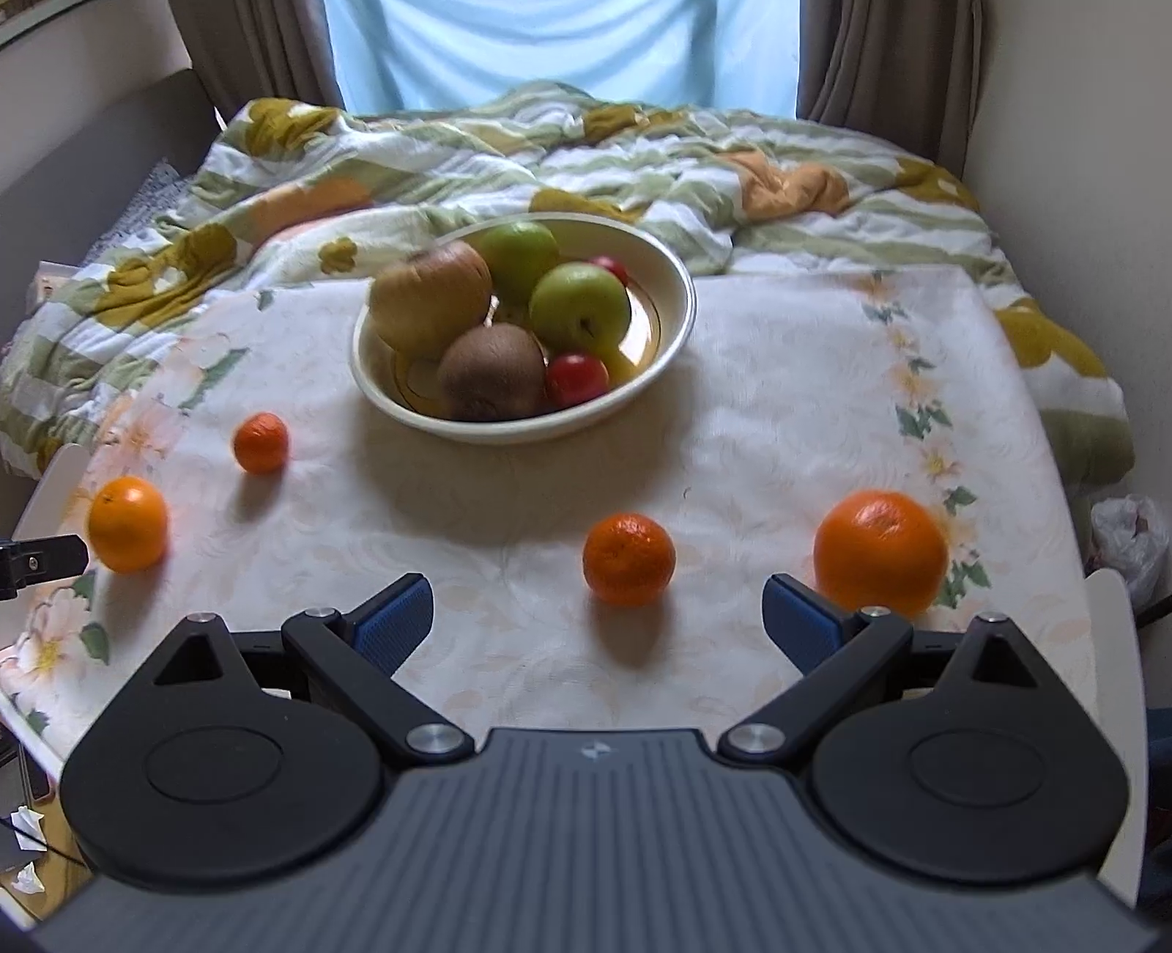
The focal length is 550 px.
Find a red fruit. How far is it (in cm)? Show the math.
Position in the image: (576, 378)
Endpoints: (546, 385), (606, 370)
Size in pixels = √((606 - 546)² + (385 - 370)²) = 62 px
Actual size ≈ 2.9 cm
Depth = focal length · actual size / size in pixels = 550 · 2.9 / 62 = 25.7 cm
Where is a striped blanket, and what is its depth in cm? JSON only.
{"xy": [302, 193], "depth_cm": 78.5}
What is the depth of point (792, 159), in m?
0.869
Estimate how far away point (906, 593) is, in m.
0.177
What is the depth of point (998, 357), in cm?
27.8
